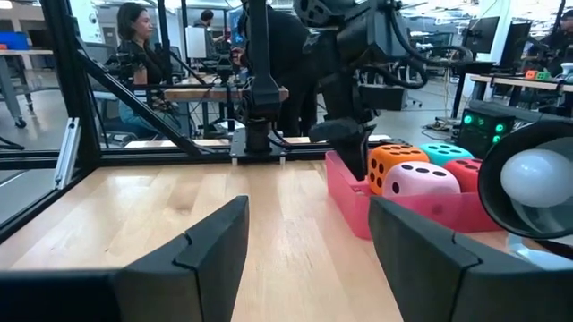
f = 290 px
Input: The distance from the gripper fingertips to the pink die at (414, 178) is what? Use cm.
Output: About 32.8 cm from the pink die at (414, 178).
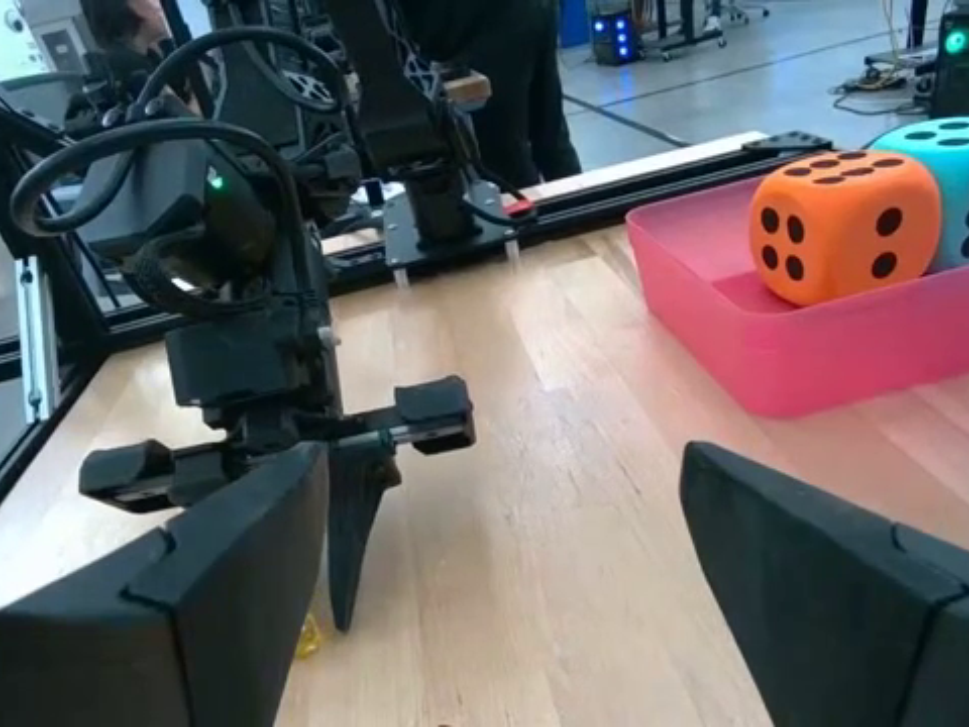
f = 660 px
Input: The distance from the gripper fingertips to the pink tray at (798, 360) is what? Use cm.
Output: About 26.2 cm from the pink tray at (798, 360).
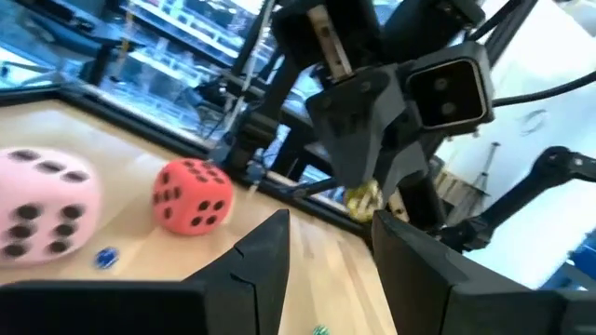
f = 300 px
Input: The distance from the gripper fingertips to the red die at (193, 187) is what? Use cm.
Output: About 29.5 cm from the red die at (193, 187).
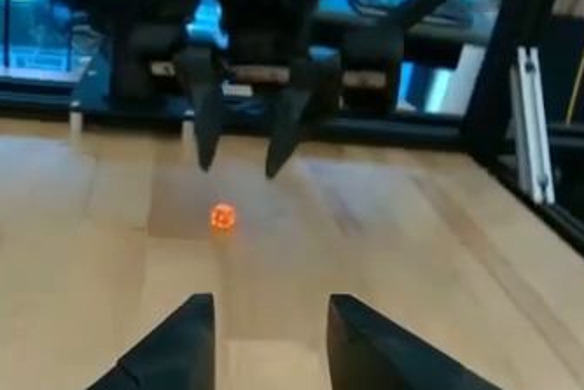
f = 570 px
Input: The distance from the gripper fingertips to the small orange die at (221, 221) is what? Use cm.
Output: About 31.8 cm from the small orange die at (221, 221).
